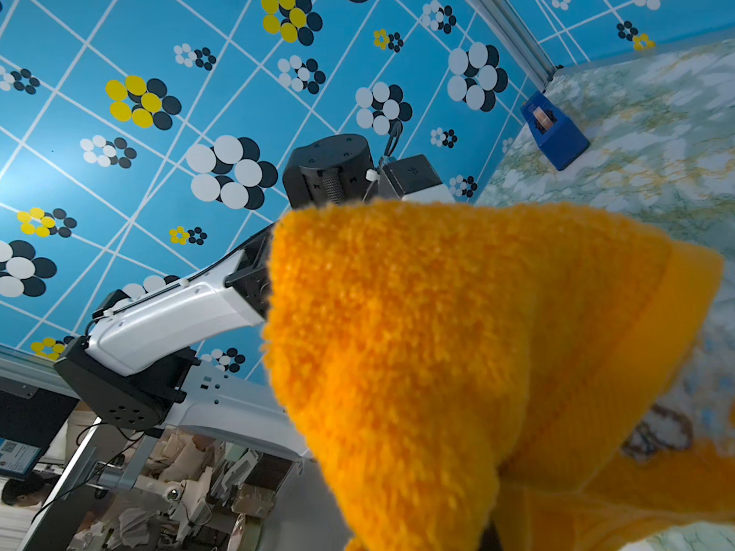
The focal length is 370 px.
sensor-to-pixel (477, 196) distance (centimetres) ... 82.7
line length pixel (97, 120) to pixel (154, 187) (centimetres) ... 11.9
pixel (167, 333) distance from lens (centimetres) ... 38.1
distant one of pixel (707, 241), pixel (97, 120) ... pixel (97, 120)
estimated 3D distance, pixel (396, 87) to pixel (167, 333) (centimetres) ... 59.2
